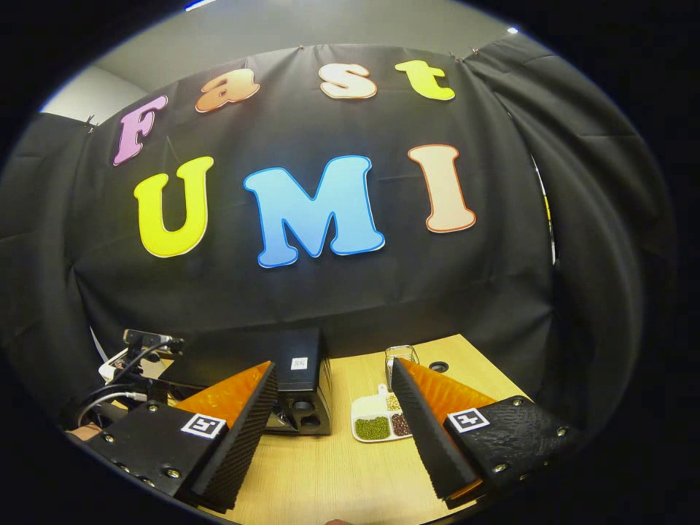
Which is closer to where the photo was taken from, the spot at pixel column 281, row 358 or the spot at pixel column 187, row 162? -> The spot at pixel column 281, row 358.
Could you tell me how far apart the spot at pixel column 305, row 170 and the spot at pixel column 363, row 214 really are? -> About 0.208 metres.
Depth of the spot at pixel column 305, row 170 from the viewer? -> About 0.579 metres.
